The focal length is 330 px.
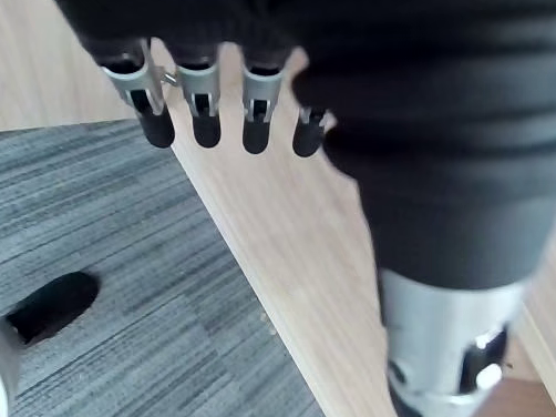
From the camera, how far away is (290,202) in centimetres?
65.2

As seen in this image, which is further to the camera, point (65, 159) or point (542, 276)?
point (65, 159)

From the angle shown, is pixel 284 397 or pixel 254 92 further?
pixel 284 397

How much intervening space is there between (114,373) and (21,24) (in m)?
0.473

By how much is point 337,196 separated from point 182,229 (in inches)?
12.73

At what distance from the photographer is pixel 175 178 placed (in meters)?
0.625

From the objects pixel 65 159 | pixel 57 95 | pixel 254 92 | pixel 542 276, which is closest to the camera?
pixel 254 92

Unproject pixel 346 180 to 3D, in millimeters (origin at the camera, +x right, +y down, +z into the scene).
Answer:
(145, -61, 730)

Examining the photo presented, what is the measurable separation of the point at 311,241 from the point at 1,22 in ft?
1.751

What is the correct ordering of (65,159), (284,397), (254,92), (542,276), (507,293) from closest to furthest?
(507,293)
(254,92)
(542,276)
(65,159)
(284,397)

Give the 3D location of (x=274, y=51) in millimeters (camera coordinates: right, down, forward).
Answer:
(-1, -33, 70)

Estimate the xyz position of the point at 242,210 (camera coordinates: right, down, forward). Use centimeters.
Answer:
(-6.6, 0.2, 60.1)

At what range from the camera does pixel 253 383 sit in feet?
1.967

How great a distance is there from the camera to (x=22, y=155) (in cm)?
51.4

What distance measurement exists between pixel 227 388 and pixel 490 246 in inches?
24.60

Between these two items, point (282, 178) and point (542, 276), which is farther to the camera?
point (282, 178)

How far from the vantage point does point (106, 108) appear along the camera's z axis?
495 mm

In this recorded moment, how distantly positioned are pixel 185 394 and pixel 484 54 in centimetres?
62.7

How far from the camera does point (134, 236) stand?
565mm

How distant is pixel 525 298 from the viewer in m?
0.273

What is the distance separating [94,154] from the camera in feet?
1.858

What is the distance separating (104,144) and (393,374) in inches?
24.67

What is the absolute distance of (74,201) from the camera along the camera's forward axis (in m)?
0.534
